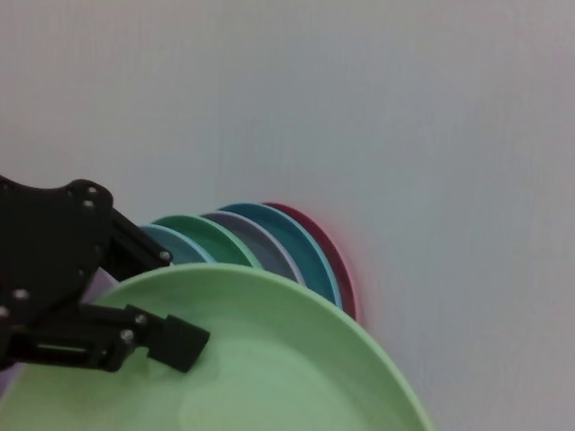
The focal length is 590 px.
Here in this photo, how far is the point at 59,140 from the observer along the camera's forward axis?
2.246ft

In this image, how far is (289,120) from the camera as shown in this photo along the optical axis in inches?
19.45

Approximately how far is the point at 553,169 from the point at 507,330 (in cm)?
11.6

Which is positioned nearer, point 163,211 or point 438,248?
point 438,248

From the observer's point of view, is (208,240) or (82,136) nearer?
(208,240)

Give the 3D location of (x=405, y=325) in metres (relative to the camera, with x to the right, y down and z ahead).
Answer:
(0.092, 0.086, 0.463)

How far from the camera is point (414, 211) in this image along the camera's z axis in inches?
17.35

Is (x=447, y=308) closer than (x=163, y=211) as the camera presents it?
Yes

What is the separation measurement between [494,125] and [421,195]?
2.82 inches

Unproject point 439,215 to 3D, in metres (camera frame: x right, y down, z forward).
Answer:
(0.110, 0.000, 0.430)

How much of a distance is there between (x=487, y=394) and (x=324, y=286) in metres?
0.14

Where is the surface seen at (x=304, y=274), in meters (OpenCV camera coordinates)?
(0.013, 0.045, 0.446)

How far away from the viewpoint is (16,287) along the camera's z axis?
0.736 ft

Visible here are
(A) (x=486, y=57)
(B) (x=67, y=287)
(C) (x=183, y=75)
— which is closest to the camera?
(B) (x=67, y=287)

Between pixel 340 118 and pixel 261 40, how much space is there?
96 millimetres

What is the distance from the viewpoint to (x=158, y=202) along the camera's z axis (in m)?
0.61

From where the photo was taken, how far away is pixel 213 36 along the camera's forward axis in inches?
20.48

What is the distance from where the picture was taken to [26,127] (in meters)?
0.71

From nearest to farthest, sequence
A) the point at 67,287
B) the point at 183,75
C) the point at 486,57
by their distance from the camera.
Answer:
the point at 67,287
the point at 486,57
the point at 183,75

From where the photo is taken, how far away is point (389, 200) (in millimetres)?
453

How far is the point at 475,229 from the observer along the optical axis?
1.363ft

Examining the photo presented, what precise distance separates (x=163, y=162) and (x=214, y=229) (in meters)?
0.20

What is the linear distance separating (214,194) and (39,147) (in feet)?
0.88
